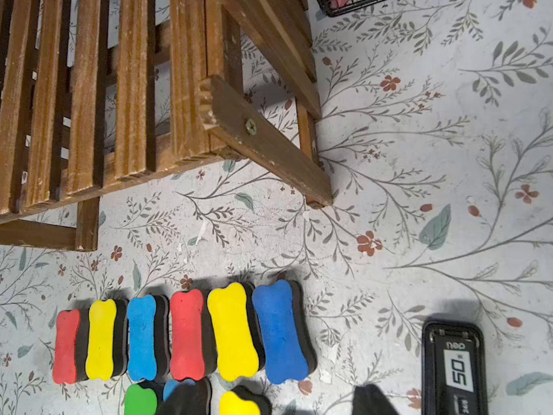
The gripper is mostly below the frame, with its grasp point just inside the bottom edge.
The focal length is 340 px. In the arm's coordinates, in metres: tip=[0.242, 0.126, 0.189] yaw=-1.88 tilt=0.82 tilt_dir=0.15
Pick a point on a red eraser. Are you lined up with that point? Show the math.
Red eraser: pixel (67, 321)
Spot straight below the gripper: (387, 339)
Error right in the picture ≈ -0.336 m
Error up in the picture ≈ 0.004 m
Picture right, in the arm's axes = (cos(yaw), sin(yaw)) = (cos(-1.88), sin(-1.88)) = (-0.304, -0.953)
Picture up, in the arm's axes = (-sin(yaw), cos(yaw)) = (0.953, -0.304)
Move = error right · picture right + error up · picture up = -0.336 · (-0.304, -0.953) + 0.004 · (0.953, -0.304) = (0.106, 0.319) m
Target = tip + move = (0.242, 0.126) + (0.106, 0.319) = (0.348, 0.445) m
Length of the move = √(0.106² + 0.319²) = 0.336 m
Lined up (within 0.02 m)? 0.336 ≥ 0.02, so no
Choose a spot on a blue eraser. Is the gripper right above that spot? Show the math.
Blue eraser: pixel (292, 361)
Spot straight below the gripper: (387, 339)
Error right in the picture ≈ -0.069 m
Error up in the picture ≈ -0.017 m
Picture right, in the arm's axes = (cos(yaw), sin(yaw)) = (cos(-1.88), sin(-1.88)) = (-0.304, -0.953)
Picture up, in the arm's axes = (-sin(yaw), cos(yaw)) = (0.953, -0.304)
Move = error right · picture right + error up · picture up = -0.069 · (-0.304, -0.953) + (-0.017) · (0.953, -0.304) = (0.005, 0.071) m
Target = tip + move = (0.242, 0.126) + (0.005, 0.071) = (0.247, 0.197) m
Length of the move = √(0.005² + 0.071²) = 0.071 m
Lined up (within 0.02 m)? 0.071 ≥ 0.02, so no
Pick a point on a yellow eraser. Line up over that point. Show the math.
Yellow eraser: pixel (227, 299)
Spot straight below the gripper: (387, 339)
Error right in the picture ≈ -0.129 m
Error up in the picture ≈ 0.026 m
Picture right, in the arm's axes = (cos(yaw), sin(yaw)) = (cos(-1.88), sin(-1.88)) = (-0.304, -0.953)
Picture up, in the arm's axes = (-sin(yaw), cos(yaw)) = (0.953, -0.304)
Move = error right · picture right + error up · picture up = -0.129 · (-0.304, -0.953) + 0.026 · (0.953, -0.304) = (0.064, 0.115) m
Target = tip + move = (0.242, 0.126) + (0.064, 0.115) = (0.306, 0.241) m
Length of the move = √(0.064² + 0.115²) = 0.132 m
Already lined up (within 0.02 m)? 0.132 ≥ 0.02, so no
